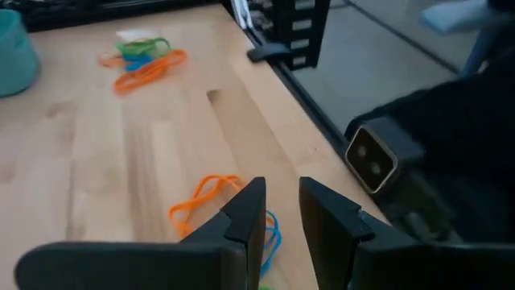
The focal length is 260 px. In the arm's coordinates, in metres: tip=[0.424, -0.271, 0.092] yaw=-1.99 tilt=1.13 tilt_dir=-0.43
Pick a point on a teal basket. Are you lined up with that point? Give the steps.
Teal basket: pixel (18, 56)
Going straight down, the gripper lands at: (273, 272)
Gap right in the image ≈ -0.281 m
Gap up in the image ≈ 0.214 m
Image right, in the arm's axes = (cos(yaw), sin(yaw)) = (cos(-1.99), sin(-1.99)) = (-0.407, -0.913)
Image up, in the arm's axes = (-sin(yaw), cos(yaw)) = (0.913, -0.407)
Move = gap right × image right + gap up × image up = -0.281 × (-0.407, -0.913) + 0.214 × (0.913, -0.407) = (0.310, 0.169) m
New position = tip + move = (0.424, -0.271) + (0.310, 0.169) = (0.734, -0.102) m
Length of the move = √(0.310² + 0.169²) = 0.353 m
Lined up (within 0.02 m)? 0.353 ≥ 0.02, so no
